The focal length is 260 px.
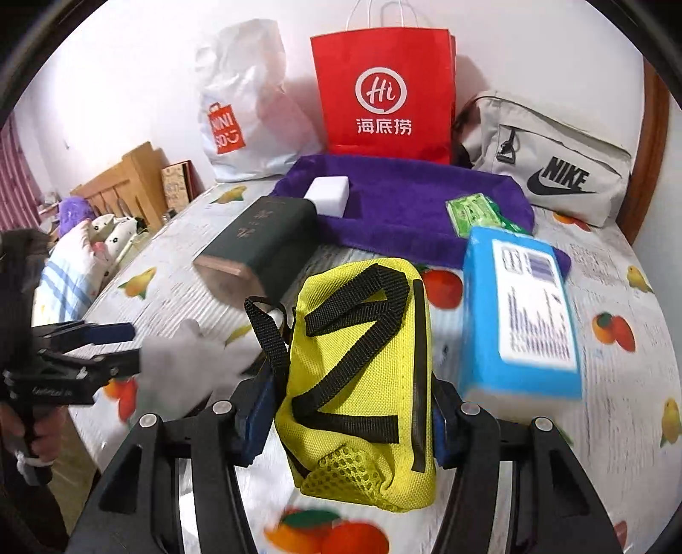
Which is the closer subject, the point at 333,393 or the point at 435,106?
the point at 333,393

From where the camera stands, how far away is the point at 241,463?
0.205 feet

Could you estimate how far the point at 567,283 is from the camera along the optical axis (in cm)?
23.1

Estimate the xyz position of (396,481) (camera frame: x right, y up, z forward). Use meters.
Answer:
(0.017, -0.064, 0.070)

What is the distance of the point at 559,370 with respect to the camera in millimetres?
118

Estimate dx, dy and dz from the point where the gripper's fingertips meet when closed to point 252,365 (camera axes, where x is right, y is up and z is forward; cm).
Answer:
(-7.8, -2.6, 7.1)

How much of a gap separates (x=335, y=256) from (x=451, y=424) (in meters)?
0.24

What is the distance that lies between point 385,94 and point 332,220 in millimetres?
254

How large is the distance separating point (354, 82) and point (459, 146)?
0.697 ft

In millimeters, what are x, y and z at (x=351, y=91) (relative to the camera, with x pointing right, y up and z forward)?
(7, 330, 345)

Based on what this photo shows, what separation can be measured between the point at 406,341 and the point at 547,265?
0.569 feet

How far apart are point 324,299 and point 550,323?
0.15 meters

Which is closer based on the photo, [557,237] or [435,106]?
[557,237]

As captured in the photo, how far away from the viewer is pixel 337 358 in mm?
111

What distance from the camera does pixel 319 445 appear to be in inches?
3.26

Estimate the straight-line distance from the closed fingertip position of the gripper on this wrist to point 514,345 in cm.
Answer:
10.2

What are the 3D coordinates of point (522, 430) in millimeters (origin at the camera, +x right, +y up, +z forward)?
(58, -46, 63)

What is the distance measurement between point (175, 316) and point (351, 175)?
0.34m

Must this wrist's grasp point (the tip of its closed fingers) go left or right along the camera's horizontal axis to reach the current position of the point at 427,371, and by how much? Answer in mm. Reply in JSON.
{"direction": "right", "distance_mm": 27}

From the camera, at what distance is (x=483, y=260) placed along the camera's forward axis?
0.609 ft

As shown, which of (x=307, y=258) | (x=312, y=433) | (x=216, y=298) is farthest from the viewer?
(x=307, y=258)

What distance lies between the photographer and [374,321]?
0.355 feet

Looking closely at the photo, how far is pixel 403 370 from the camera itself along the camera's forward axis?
0.292 feet

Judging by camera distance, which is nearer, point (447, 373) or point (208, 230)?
point (447, 373)

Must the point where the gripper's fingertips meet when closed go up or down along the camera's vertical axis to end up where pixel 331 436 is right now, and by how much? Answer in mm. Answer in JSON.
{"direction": "down", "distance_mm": 17}

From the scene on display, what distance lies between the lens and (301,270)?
0.28 meters

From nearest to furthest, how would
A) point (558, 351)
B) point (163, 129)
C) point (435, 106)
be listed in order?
point (558, 351) < point (435, 106) < point (163, 129)
